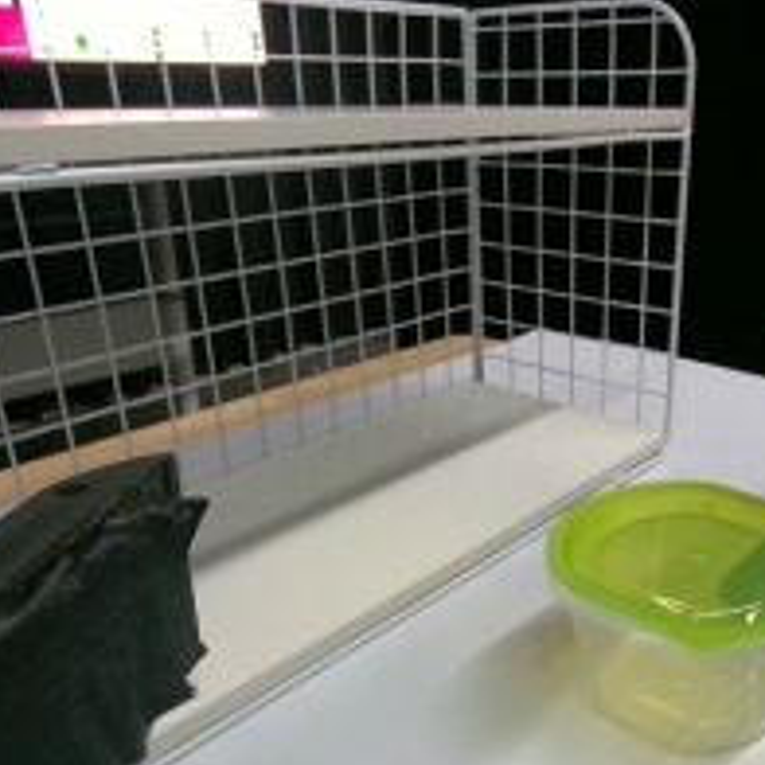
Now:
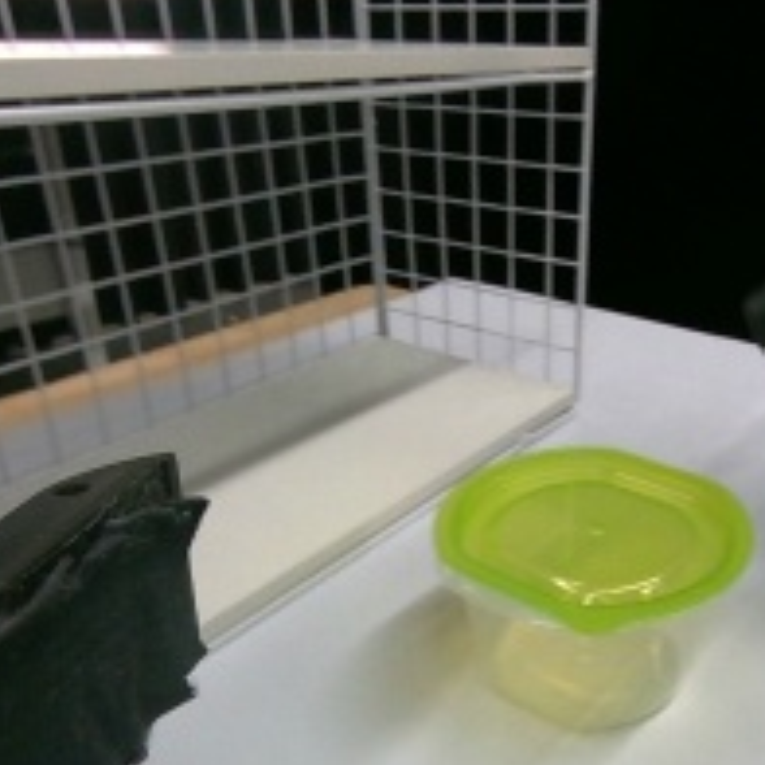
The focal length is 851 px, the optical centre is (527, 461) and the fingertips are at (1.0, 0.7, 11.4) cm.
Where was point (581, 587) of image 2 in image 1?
[687, 609]
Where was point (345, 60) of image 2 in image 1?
[455, 121]
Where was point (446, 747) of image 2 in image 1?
[551, 763]
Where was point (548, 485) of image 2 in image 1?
[653, 515]
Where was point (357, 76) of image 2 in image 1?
[464, 135]
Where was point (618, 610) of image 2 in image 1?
[724, 630]
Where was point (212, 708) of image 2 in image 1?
[323, 718]
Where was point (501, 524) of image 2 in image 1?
[609, 549]
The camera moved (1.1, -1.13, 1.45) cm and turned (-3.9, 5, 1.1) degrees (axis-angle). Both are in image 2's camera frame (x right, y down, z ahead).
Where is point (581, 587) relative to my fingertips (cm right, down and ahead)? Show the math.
Match in image 1: (687, 609)
Lens distortion: small
Corrected for the turn = (687, 609) rotated by (3.9, -5, -1.1) degrees = (612, 546)
Disparity in y = 546 - 587 = -41 px
Pixels from centre = 546 - 461 = 85 px
Depth = (focal length * move down - pixels from centre * move ahead) / disparity = (851 * (-1.13) - 85 * 1.45) / (-41) = (-961.63 - 123.25) / (-41) = -1084.88 / (-41) = 26.5 cm
Right of the camera = (x - centre x) * depth / focal length = (581 - 527) * 26.5 / 851 = 1.7 cm
Down from the camera = (y - centre y) * depth / focal length = (587 - 461) * 26.5 / 851 = 3.9 cm
From the fingertips = (right, down, depth) - fingertips = (1.7, 3.9, 26.5) - (1.0, 0.7, 11.4) = (0.7, 3.2, 15.1) cm
Between the fingers? no
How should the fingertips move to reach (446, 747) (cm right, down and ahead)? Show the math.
Match in image 1: (551, 763)
Lens distortion: small
Corrected for the turn = (551, 763) rotated by (3.9, -5, -1.1) degrees = (482, 700)
Disparity in y = 700 - 747 = -47 px
Pixels from centre = 700 - 461 = 239 px
Depth = (focal length * move down - pixels from centre * move ahead) / disparity = (851 * (-1.13) - 239 * 1.45) / (-47) = (-961.63 - 346.55) / (-47) = -1308.18 / (-47) = 27.8 cm
Right of the camera = (x - centre x) * depth / focal length = (446 - 527) * 27.8 / 851 = -2.6 cm
Down from the camera = (y - centre y) * depth / focal length = (747 - 461) * 27.8 / 851 = 9.3 cm
From the fingertips = (right, down, depth) - fingertips = (-2.6, 9.3, 27.8) - (1.0, 0.7, 11.4) = (-3.6, 8.6, 16.4) cm
Between the fingers? no
